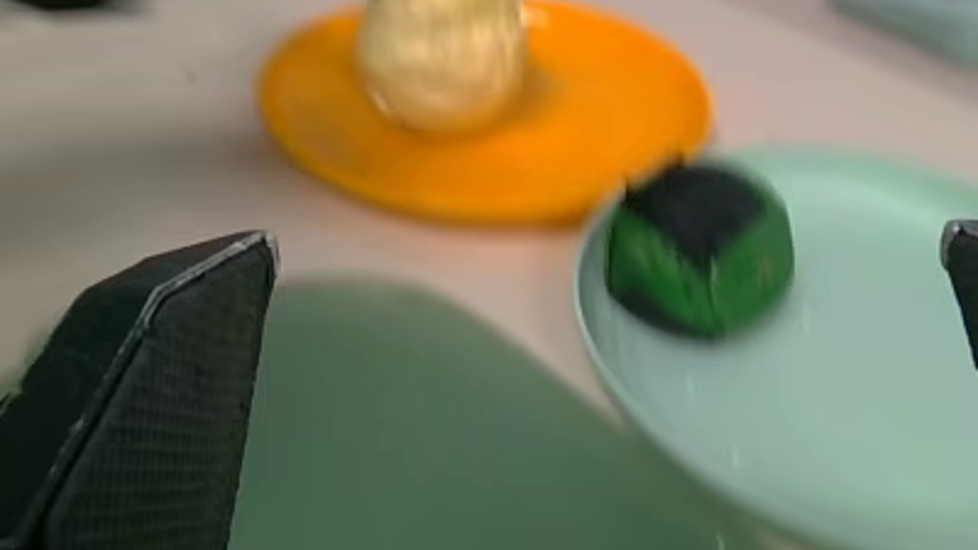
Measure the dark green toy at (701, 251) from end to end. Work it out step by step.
Physical span: about 6.3 cm
Opposite edges: (607, 251), (793, 251)
Span in pixels = 793 - 607 = 186 px
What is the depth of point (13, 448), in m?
0.062
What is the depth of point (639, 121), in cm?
43.1
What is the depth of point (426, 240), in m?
0.359
